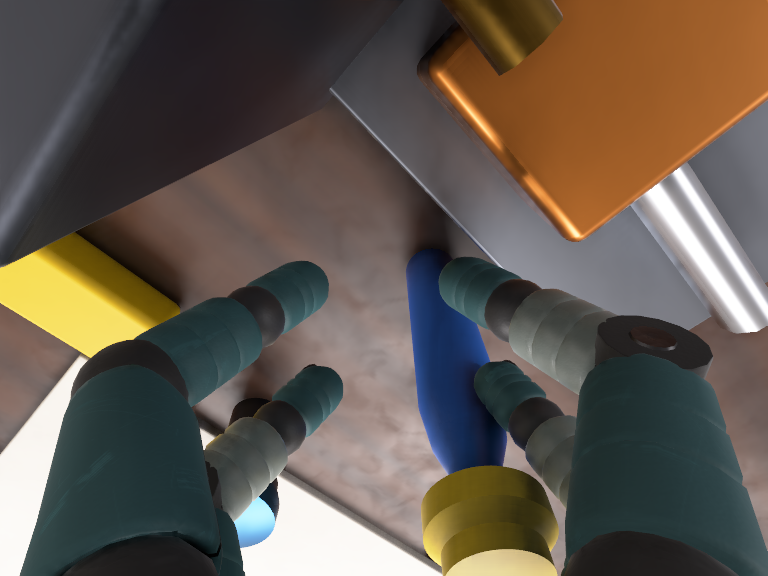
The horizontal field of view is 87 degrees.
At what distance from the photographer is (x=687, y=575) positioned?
0.037 meters

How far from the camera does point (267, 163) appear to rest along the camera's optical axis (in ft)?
0.702

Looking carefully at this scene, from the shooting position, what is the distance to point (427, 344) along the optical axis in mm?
158

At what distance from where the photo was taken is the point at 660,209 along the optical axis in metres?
0.144

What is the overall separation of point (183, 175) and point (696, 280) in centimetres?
18.3

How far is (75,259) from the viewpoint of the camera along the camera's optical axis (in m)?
0.217

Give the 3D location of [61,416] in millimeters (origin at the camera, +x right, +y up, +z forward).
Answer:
(-230, -92, 289)

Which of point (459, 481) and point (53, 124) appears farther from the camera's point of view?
point (459, 481)

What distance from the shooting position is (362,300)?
0.827ft

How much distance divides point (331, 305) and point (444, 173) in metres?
0.117

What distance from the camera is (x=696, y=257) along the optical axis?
0.498 ft

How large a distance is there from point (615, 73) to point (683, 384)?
87 millimetres

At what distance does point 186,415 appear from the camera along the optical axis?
6.4cm

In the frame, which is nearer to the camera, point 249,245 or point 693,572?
point 693,572

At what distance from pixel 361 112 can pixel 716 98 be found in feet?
0.371

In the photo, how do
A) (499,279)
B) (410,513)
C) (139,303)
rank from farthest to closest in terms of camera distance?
(410,513)
(139,303)
(499,279)

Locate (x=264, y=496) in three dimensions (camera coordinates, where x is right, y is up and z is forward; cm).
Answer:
(-6.7, -11.7, 22.7)

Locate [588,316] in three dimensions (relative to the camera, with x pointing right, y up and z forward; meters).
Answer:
(0.041, -0.006, 0.080)

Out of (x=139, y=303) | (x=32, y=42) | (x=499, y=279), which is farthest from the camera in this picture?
(x=139, y=303)

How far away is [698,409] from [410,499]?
32.8 cm

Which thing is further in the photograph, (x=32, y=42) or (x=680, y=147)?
(x=680, y=147)

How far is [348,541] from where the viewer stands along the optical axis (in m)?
0.356

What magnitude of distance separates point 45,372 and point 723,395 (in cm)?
47.5
